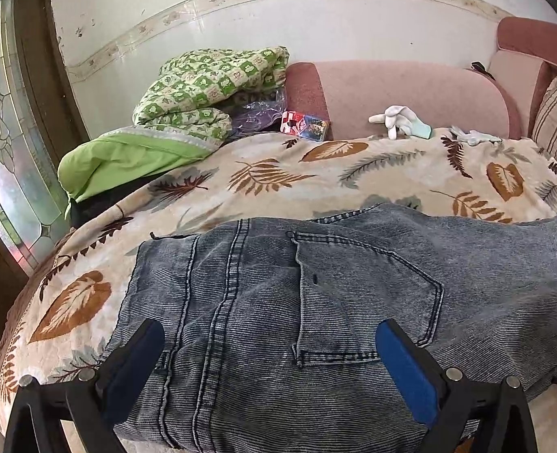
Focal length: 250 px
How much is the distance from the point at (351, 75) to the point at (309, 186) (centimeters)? 41.1 centimeters.
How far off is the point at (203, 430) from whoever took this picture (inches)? 3.3 inches.
